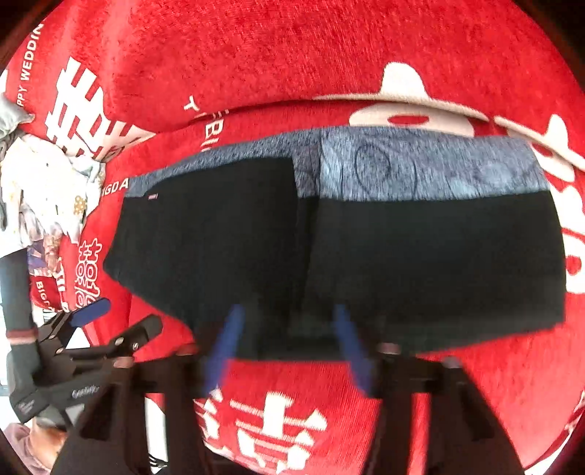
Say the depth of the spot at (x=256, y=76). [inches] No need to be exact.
7
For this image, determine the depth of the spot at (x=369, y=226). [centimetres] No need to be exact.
14
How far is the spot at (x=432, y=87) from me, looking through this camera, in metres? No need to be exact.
0.12
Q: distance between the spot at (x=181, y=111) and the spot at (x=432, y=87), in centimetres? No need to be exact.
31
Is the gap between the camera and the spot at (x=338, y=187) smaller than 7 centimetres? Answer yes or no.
no
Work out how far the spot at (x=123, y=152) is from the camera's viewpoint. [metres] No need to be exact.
0.38
